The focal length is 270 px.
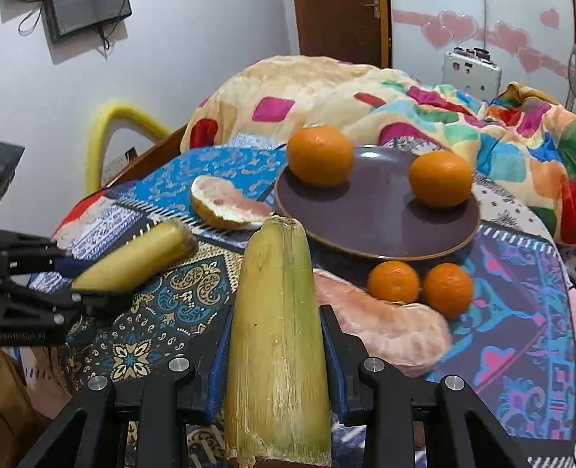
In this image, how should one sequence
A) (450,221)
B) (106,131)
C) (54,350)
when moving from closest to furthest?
(54,350) < (450,221) < (106,131)

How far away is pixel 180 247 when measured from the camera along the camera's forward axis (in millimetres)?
207

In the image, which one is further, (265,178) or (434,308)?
(265,178)

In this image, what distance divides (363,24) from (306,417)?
2758 mm

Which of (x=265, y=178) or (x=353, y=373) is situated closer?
(x=353, y=373)

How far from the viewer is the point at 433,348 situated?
122mm

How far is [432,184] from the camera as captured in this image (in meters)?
0.21

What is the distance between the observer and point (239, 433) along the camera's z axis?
0.06 meters

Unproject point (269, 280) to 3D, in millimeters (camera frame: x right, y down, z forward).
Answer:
(-7, 18, 104)

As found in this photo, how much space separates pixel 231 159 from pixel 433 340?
31.5cm

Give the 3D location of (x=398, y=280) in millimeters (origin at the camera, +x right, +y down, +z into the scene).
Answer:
(66, 27, 152)

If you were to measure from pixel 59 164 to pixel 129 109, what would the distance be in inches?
16.82

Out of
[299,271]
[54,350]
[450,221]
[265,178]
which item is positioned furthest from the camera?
[265,178]

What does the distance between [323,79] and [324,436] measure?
2.725 ft

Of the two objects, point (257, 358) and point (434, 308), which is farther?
point (434, 308)

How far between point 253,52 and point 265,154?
2.06 m

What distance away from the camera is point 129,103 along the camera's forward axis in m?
1.07

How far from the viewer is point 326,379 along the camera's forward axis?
3.14 inches

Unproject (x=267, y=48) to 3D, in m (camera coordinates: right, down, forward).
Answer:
(-0.157, -1.645, 2.019)

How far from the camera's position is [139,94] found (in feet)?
3.64

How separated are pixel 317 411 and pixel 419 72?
212.2 centimetres

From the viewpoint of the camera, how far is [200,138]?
67.9 centimetres

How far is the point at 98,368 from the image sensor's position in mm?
134
